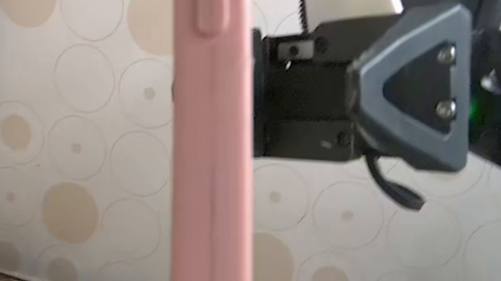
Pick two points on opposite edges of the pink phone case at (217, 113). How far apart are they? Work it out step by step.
Real size ≈ 1.0 cm
Endpoints: (174, 113), (252, 113)
Size in the image = 252 - 174 = 78 px
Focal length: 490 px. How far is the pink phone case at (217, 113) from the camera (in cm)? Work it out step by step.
Depth = focal length · real size / size in the image = 490 · 1.0 / 78 = 6.3 cm
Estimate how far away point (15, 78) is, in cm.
81.3
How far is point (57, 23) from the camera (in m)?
0.780
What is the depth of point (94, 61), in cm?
78.0
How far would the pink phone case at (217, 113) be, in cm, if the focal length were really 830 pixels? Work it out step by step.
Depth = focal length · real size / size in the image = 830 · 1.0 / 78 = 10.6 cm
